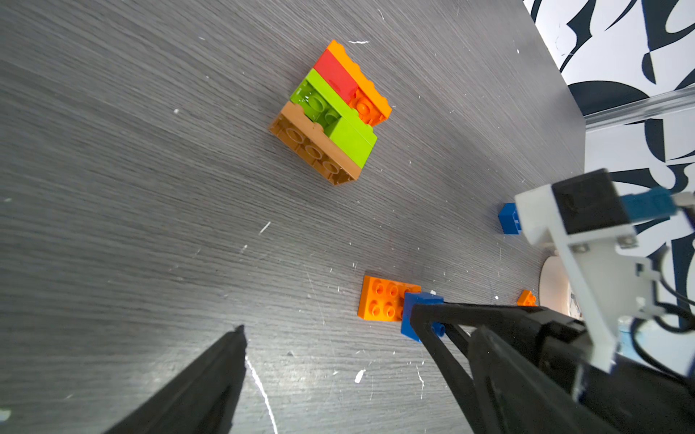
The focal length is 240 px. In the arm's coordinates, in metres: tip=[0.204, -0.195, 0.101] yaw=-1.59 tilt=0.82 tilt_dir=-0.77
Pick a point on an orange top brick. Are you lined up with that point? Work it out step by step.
Orange top brick: at (373, 106)
Where the gripper would land, going straight down: (276, 299)
Error right in the picture ≈ 0.062 m
Error up in the picture ≈ 0.135 m
Picture right, in the arm's axes = (cos(yaw), sin(yaw)) = (cos(-1.59), sin(-1.59)) = (-0.019, -1.000)
Picture up, in the arm's axes = (-sin(yaw), cos(yaw)) = (1.000, -0.019)
Move = error right * picture right + error up * picture up = 0.062 * (-0.019, -1.000) + 0.135 * (1.000, -0.019) = (0.134, -0.065) m
Target = tip + move = (0.204, -0.195) + (0.134, -0.065) = (0.338, -0.260) m
Length of the move = sqrt(0.134^2 + (-0.065)^2) = 0.149 m
Lined up (within 0.02 m)? 0.149 >= 0.02, so no
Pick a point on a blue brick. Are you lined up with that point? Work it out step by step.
Blue brick: at (508, 216)
Where the gripper would land, going straight down: (276, 299)
Error right in the picture ≈ 0.317 m
Error up in the picture ≈ 0.064 m
Picture right, in the arm's axes = (cos(yaw), sin(yaw)) = (cos(-1.59), sin(-1.59)) = (-0.019, -1.000)
Picture up, in the arm's axes = (-sin(yaw), cos(yaw)) = (1.000, -0.019)
Move = error right * picture right + error up * picture up = 0.317 * (-0.019, -1.000) + 0.064 * (1.000, -0.019) = (0.058, -0.318) m
Target = tip + move = (0.204, -0.195) + (0.058, -0.318) = (0.262, -0.513) m
Length of the move = sqrt(0.058^2 + (-0.318)^2) = 0.323 m
Lined up (within 0.02 m)? 0.323 >= 0.02, so no
